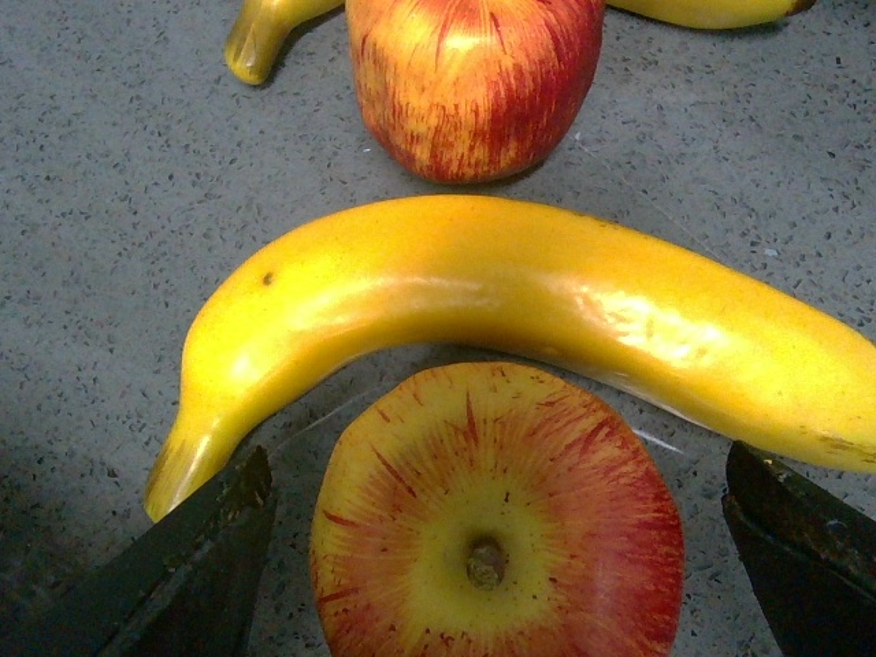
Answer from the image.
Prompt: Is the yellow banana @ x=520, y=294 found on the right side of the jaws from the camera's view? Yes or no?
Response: Yes.

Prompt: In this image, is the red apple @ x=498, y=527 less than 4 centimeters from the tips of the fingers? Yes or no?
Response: Yes.

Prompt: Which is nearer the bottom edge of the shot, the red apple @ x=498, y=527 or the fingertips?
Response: The red apple @ x=498, y=527.

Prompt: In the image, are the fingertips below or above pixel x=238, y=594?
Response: Above.

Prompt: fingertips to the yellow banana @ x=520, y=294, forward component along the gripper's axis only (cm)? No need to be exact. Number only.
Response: 4

